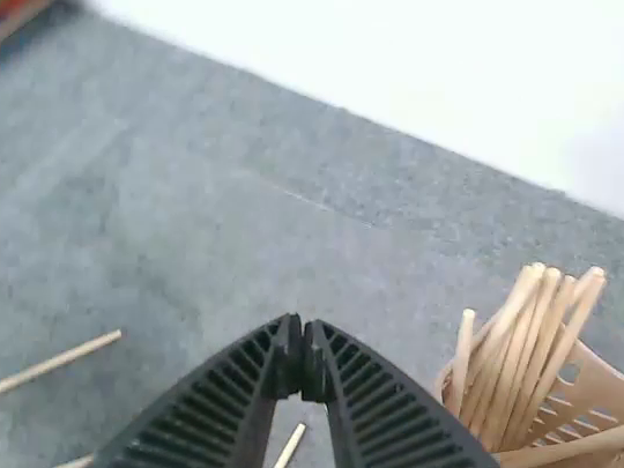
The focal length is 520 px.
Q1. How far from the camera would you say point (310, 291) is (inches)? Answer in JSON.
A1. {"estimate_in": 16.0}

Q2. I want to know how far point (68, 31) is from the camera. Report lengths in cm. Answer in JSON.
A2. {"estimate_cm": 55.7}

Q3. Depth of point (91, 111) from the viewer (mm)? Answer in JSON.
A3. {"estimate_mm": 497}

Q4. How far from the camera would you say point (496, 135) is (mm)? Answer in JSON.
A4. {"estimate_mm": 451}

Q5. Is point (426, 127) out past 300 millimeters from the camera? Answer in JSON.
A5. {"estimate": true}

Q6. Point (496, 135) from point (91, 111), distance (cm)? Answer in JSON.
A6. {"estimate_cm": 36.9}

